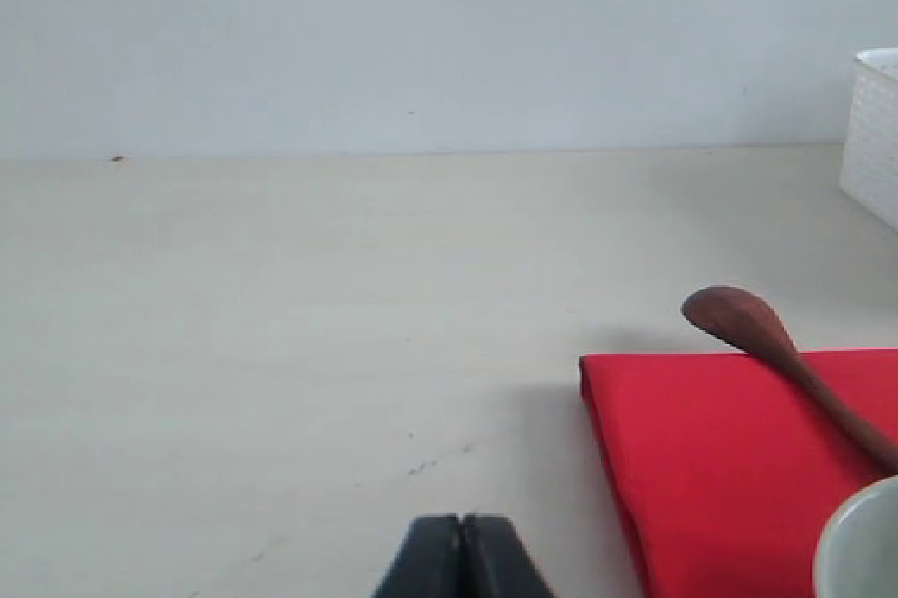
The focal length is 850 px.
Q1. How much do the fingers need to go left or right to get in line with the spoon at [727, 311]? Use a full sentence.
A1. The arm's lateral step to align the jaws with the spoon at [727, 311] is 138 millimetres right.

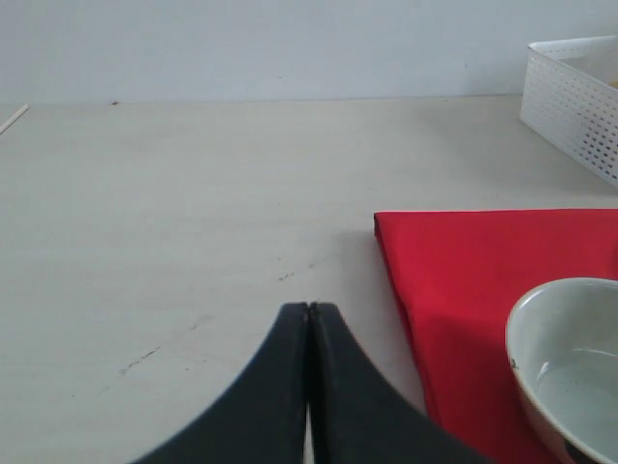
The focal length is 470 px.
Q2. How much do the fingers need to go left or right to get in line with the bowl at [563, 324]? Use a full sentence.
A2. The arm's lateral step to align the jaws with the bowl at [563, 324] is 149 millimetres right.

